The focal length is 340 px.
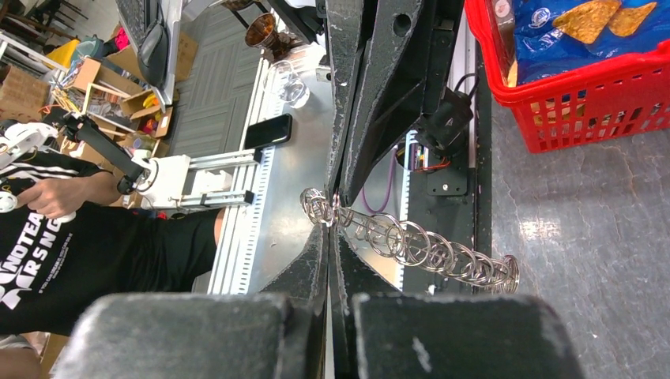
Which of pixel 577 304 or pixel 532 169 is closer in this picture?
pixel 577 304

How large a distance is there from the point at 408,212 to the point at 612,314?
0.318 m

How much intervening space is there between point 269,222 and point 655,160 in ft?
2.242

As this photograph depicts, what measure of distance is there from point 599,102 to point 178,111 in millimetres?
2803

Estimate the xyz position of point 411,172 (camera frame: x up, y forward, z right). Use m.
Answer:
(0.034, 0.645, 0.147)

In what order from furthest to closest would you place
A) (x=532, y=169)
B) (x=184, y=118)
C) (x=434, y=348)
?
(x=184, y=118)
(x=532, y=169)
(x=434, y=348)

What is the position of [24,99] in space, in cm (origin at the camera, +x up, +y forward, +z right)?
(70.8, 264.2, -242.3)

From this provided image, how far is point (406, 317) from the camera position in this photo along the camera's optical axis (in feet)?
0.107

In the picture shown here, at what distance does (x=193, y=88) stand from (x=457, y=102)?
262.5 centimetres

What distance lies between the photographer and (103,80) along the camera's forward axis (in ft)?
8.772

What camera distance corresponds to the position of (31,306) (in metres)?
0.821

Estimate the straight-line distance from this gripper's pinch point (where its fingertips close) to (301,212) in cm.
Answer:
60.6

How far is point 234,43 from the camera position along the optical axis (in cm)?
259.8

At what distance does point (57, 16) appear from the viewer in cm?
391.8

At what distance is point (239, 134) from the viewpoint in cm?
219.1

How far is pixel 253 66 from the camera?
2370 millimetres

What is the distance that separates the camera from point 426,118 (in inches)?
19.58

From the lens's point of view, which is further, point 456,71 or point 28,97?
point 28,97

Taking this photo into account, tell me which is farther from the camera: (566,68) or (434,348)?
(566,68)

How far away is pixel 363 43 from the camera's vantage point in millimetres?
150

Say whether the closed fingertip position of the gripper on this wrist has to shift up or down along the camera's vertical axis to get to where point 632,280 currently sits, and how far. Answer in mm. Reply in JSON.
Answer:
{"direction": "down", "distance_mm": 101}

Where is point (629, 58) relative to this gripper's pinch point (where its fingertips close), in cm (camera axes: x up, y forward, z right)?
(13.7, 15.8, 27.1)

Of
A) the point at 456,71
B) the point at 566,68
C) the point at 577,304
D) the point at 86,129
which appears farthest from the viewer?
the point at 86,129

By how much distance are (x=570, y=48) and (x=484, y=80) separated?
0.749 feet

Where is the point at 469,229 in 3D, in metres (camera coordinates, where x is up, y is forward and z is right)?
(-0.065, 0.562, 0.225)

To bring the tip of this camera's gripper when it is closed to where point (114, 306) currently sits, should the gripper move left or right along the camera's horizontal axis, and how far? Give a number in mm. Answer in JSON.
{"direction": "left", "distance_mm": 20}

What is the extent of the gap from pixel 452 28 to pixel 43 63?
3948 mm
